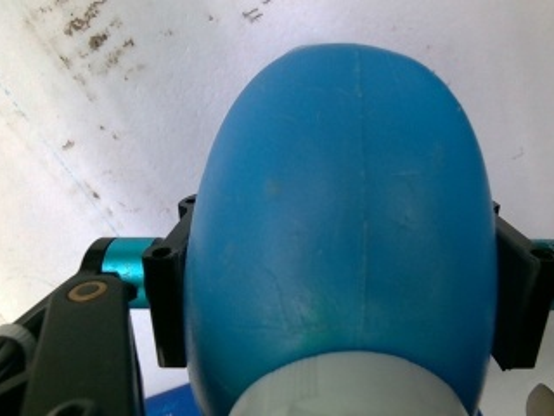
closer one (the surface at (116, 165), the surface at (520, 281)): The surface at (520, 281)
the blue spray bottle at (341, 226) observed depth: 6.4 cm
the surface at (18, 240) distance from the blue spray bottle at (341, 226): 25.2 cm
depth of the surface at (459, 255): 6.5 cm
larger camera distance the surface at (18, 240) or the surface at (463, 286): The surface at (18, 240)
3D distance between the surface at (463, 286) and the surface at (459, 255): 0.6 cm
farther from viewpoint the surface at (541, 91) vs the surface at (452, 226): The surface at (541, 91)
